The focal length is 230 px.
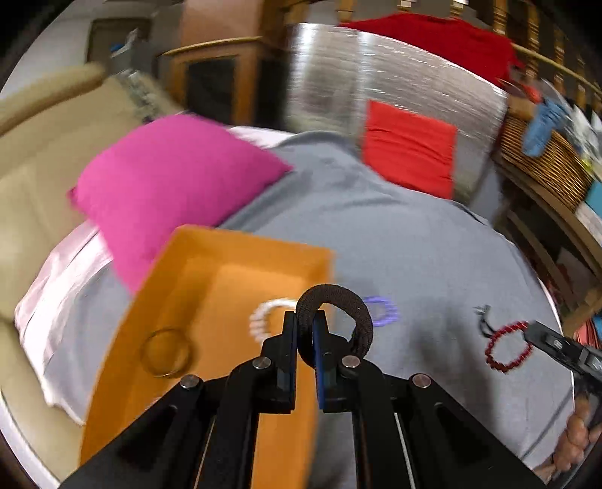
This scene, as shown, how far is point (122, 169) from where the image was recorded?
0.28 metres

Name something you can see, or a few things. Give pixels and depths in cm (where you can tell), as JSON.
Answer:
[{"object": "dark brown fabric hair tie", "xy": [336, 320]}, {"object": "white bead bracelet", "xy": [263, 320]}, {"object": "orange cardboard tray", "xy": [158, 296], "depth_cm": 23.6}]

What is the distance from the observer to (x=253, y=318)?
0.834ft

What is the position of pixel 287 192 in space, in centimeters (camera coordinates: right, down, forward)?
(-2.8, -13.9, 47.9)

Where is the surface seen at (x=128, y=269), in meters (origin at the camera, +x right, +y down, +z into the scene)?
(-0.221, 0.014, 0.237)

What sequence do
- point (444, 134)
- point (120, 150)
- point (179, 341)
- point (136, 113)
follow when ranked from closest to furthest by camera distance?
point (179, 341)
point (120, 150)
point (136, 113)
point (444, 134)

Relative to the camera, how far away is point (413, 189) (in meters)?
0.74

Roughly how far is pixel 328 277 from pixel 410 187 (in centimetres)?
68.0

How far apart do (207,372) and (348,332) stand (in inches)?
6.71

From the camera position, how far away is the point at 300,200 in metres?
0.49

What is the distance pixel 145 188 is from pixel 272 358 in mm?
325

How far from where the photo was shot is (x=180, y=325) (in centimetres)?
23.7

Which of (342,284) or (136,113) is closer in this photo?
(342,284)

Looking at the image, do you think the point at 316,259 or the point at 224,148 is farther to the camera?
the point at 224,148

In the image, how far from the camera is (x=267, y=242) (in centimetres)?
26.7

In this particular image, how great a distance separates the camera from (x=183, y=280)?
28.1 cm

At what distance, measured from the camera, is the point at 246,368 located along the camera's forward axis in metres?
0.07

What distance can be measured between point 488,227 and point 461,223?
0.621 feet
